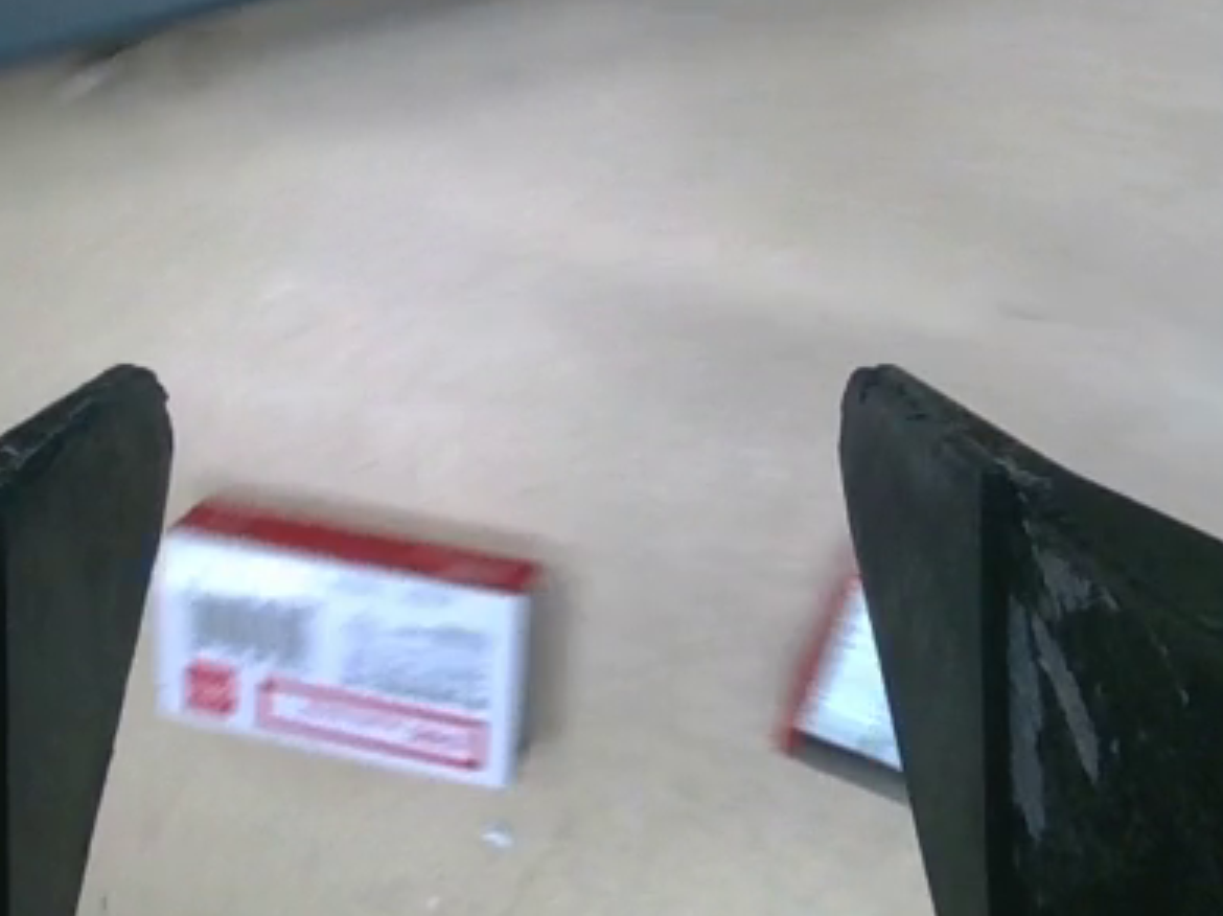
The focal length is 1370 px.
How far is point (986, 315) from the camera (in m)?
0.215
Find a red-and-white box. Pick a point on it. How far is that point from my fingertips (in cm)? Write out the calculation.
Where the fingertips would meet: pixel (503, 394), depth ≈ 15.0 cm
Red-and-white box: pixel (349, 638), depth ≈ 24.2 cm
Forward = object depth − fingertip depth = 24.2 − 15.0 = 9.2 cm
Right of the fingertips ≈ -2.8 cm
Down from the fingertips ≈ 5.3 cm
Straight-line distance = √(forward² + right² + down²) = √(9.2² + (-2.8)² + 5.3²) = 11.0 cm
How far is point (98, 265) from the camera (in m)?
0.258
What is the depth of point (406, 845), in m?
0.266
